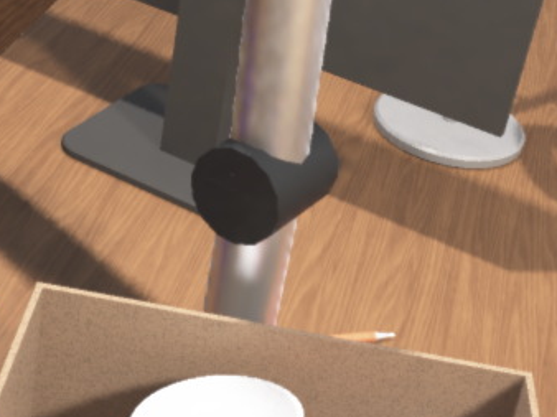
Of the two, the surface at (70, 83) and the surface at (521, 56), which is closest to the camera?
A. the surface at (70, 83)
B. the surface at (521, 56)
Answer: B.
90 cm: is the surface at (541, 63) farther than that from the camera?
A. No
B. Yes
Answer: B.
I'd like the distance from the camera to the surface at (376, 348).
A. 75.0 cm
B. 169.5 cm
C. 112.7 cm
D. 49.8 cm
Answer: A.
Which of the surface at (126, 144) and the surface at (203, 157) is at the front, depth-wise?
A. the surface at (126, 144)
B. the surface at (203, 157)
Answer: B.
